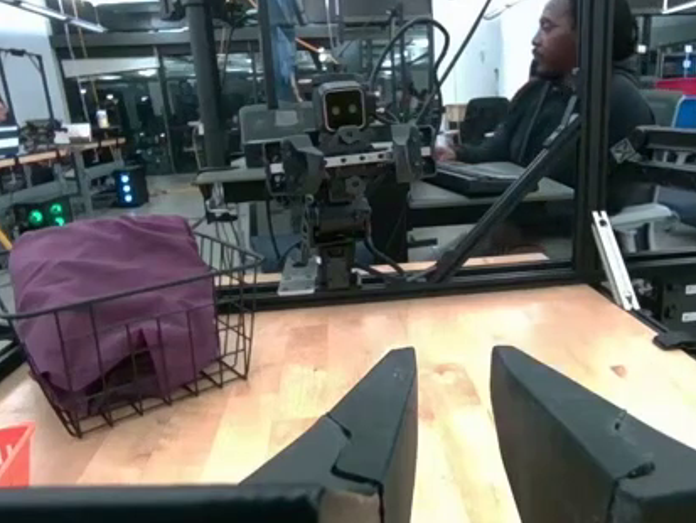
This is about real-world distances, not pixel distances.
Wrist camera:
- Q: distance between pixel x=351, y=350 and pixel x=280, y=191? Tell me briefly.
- Straight line: 187mm.
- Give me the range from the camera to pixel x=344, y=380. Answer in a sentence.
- Pixel x=344, y=380 sits about 543mm away.
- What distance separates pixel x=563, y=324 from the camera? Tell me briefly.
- Looks like 621mm.
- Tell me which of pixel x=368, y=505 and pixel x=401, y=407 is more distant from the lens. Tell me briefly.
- Farther: pixel x=401, y=407
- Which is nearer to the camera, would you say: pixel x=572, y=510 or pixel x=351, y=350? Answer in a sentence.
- It's pixel x=572, y=510.
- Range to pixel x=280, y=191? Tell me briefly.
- About 578mm from the camera.
